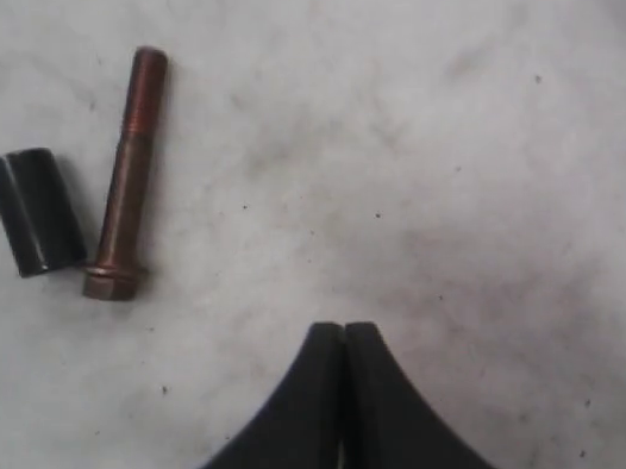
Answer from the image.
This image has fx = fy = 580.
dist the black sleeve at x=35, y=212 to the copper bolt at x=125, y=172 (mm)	26
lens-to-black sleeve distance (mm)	164
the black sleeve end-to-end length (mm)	35
